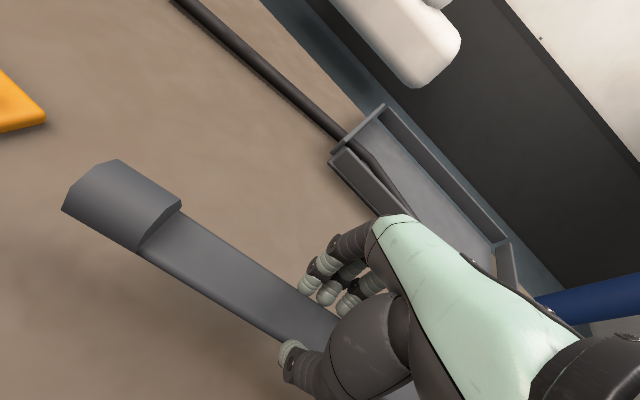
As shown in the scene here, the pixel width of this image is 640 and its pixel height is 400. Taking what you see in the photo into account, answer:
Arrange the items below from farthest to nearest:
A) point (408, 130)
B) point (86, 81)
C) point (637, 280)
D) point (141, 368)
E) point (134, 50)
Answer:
point (637, 280) → point (408, 130) → point (134, 50) → point (86, 81) → point (141, 368)

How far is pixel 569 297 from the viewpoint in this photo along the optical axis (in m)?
2.16

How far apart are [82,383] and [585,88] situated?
3.69m

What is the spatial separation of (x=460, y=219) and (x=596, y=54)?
120.44 inches

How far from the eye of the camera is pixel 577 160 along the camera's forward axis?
110.90 inches

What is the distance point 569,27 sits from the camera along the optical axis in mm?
2386

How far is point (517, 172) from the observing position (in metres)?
3.11

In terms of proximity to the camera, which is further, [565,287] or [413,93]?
[565,287]

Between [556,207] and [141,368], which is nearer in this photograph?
[141,368]

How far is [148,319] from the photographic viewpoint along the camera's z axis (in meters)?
0.20

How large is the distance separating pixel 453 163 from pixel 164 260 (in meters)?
3.67

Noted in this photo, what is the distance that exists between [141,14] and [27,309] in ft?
1.16

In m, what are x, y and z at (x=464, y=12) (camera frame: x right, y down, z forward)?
(1.379, -1.789, 2.623)

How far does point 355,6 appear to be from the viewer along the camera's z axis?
193.4 cm

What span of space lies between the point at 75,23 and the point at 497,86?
3.39 meters

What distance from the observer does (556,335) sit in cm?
6.5

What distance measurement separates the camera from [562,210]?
3.10 m

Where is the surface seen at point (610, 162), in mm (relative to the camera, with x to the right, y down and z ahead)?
(2866, -370, 2712)

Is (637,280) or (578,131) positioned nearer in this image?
(637,280)

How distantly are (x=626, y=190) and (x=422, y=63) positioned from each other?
2653 mm

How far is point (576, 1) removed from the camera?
2.29m

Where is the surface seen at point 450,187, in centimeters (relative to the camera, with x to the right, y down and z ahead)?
(28.5, -2.7, 60.1)

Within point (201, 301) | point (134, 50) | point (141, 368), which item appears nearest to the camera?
point (141, 368)
